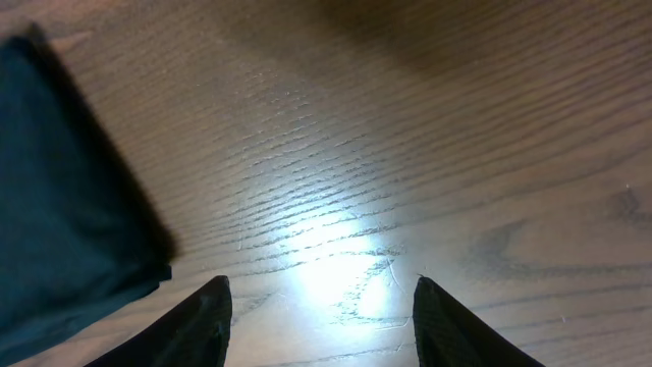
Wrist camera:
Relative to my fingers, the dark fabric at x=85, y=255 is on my left.
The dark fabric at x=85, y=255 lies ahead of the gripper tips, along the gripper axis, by 9 centimeters.
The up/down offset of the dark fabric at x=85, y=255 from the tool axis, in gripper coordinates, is 5 centimeters down.
